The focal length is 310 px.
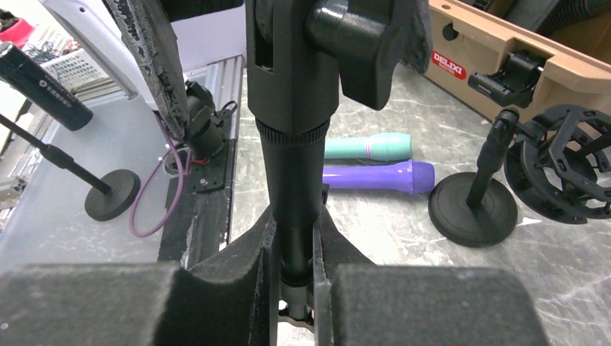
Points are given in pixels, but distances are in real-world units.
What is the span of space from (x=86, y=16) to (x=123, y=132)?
395 mm

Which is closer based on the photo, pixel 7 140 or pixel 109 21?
pixel 109 21

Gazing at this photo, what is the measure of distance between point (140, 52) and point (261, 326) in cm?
8.7

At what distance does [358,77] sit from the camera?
67 millimetres

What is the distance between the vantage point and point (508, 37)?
358 millimetres

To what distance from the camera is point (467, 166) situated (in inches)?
18.47

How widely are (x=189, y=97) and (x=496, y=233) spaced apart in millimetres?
487

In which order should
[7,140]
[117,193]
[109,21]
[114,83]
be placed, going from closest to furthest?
[109,21] < [117,193] < [114,83] < [7,140]

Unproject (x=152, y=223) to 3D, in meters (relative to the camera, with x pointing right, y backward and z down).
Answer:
(-0.279, -0.547, 0.092)

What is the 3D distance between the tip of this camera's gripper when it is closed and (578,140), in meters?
0.310

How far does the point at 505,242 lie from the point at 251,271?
424 mm

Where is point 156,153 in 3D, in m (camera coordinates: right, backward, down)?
(-0.321, -0.647, -0.037)

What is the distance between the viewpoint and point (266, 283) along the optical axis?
3.29 inches

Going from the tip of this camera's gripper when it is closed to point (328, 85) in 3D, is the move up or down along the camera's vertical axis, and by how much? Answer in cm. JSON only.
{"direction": "up", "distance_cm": 4.0}

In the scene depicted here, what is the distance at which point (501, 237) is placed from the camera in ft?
1.285

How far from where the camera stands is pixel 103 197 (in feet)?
1.939

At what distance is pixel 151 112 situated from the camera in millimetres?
736

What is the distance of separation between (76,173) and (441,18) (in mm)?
635

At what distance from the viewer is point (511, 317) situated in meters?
0.031

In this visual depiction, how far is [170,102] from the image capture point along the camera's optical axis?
0.100m

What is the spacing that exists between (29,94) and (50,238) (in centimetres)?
33.1

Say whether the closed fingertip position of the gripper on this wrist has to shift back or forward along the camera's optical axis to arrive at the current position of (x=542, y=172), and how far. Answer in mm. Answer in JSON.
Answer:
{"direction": "forward", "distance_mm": 111}

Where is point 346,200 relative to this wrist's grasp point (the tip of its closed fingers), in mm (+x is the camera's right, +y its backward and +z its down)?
(60, -336, 25)

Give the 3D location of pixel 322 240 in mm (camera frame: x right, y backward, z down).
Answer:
(3, -96, 21)

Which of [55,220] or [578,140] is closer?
[578,140]

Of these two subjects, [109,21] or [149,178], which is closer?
[109,21]

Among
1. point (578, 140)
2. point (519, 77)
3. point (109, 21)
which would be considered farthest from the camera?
point (109, 21)
